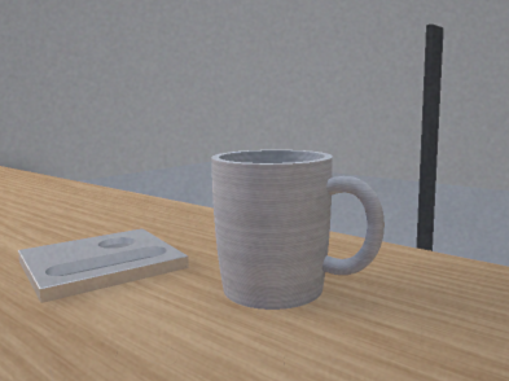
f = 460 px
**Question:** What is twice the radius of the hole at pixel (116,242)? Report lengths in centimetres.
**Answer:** 2.9

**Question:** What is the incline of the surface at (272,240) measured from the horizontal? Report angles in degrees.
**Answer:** 87

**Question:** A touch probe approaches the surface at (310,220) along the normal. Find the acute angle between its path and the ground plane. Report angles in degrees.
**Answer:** 2

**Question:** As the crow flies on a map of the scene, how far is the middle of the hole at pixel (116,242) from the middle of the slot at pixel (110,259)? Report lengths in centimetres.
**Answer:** 4.2

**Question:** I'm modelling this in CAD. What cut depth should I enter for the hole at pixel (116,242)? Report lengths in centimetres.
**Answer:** 0.5

